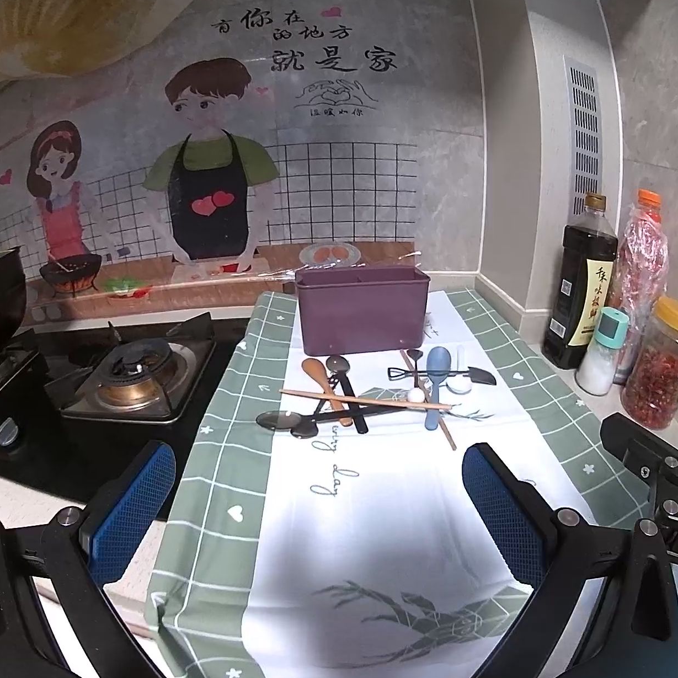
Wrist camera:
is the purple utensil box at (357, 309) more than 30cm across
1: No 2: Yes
1: No
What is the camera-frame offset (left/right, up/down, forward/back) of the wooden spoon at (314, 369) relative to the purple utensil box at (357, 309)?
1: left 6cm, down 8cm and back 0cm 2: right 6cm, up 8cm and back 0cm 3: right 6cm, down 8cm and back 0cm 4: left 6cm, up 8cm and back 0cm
1: left 6cm, down 8cm and back 0cm
